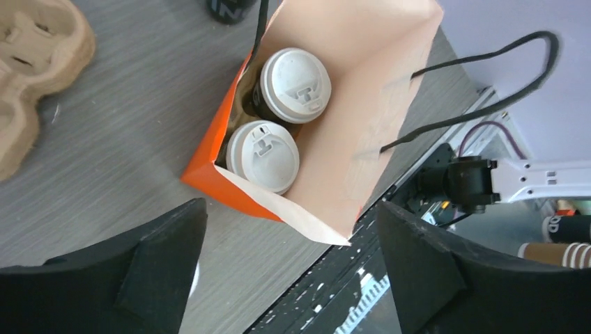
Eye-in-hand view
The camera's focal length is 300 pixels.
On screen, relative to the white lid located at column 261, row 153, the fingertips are lower.
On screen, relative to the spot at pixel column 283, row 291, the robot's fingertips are higher.
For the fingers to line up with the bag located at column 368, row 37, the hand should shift 0.079 meters right.
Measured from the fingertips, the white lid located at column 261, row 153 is 0.189 meters away.
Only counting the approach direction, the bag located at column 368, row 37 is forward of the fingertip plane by 0.226 meters.
